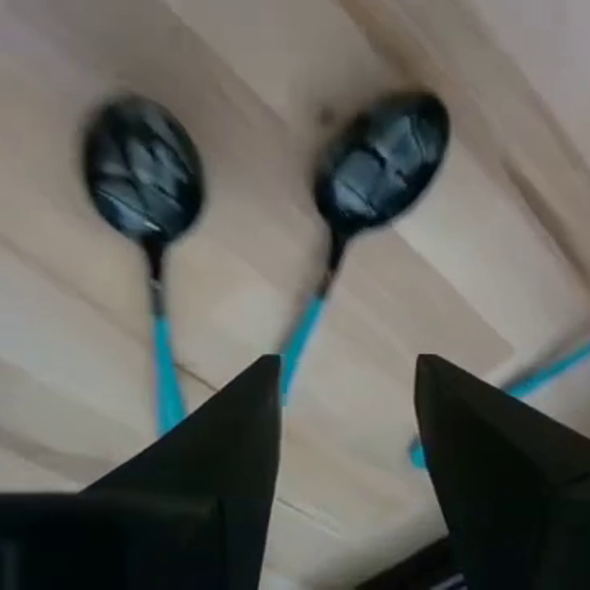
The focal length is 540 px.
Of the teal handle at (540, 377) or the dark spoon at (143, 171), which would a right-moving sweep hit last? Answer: the teal handle
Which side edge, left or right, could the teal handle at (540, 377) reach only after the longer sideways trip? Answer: left
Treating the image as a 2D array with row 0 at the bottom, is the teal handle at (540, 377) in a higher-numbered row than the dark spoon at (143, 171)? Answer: no
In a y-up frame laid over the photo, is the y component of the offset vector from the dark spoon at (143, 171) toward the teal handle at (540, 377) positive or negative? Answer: negative
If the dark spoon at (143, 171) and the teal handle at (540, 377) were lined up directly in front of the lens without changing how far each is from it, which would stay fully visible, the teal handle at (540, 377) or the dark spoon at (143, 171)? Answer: the dark spoon
